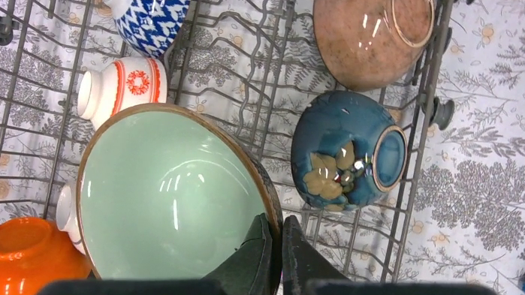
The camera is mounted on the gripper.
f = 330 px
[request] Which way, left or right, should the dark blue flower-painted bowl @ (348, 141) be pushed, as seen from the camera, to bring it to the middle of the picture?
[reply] left
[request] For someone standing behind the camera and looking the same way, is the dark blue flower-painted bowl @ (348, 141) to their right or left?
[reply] right
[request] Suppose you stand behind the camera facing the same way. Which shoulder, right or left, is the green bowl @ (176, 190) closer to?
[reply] left
